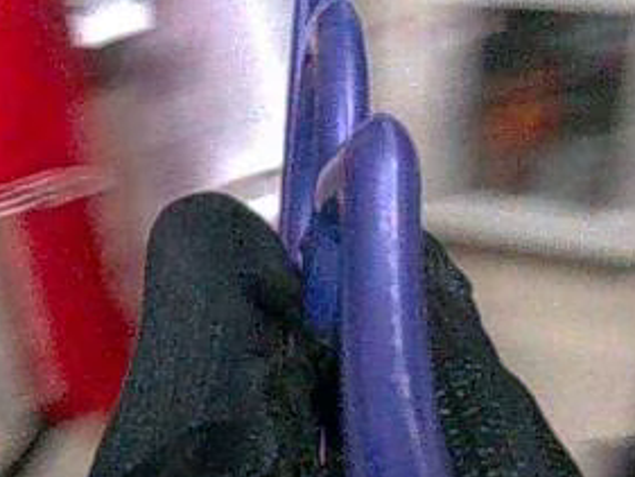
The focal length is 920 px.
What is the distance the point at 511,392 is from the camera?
6.9 centimetres

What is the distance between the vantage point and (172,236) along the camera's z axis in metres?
0.080

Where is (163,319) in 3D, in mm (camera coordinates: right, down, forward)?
(-12, 6, 71)

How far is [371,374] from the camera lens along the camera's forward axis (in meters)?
0.063

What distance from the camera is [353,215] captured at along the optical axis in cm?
7.0

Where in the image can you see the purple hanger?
[335, 200]

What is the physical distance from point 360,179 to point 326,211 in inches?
0.63

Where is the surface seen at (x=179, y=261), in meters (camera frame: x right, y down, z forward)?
(-0.012, 0.002, 0.076)

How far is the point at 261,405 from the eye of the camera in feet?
0.204

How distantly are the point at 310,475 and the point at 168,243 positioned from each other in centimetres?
2.6

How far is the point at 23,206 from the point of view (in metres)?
0.559

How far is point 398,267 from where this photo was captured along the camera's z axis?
0.066 m

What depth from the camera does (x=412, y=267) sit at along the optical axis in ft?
0.220
